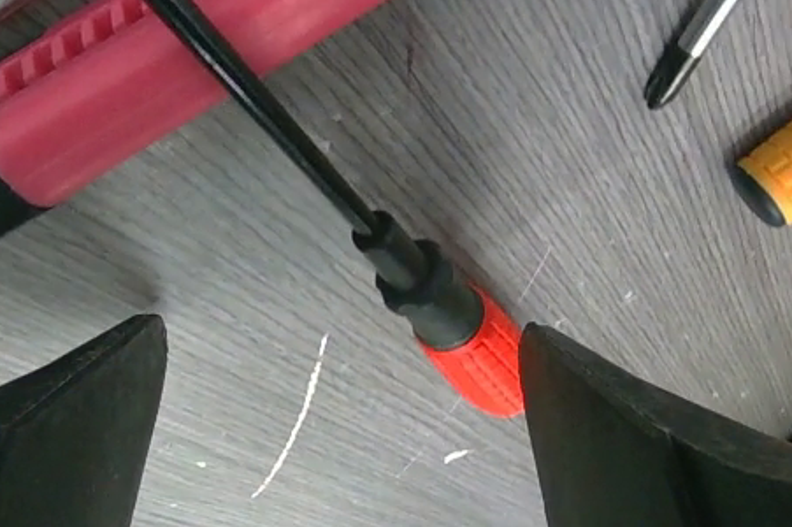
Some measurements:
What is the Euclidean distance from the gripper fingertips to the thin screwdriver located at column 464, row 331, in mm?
I'd put it at 27 mm.
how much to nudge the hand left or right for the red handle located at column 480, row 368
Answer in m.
From here, 0.033 m right.
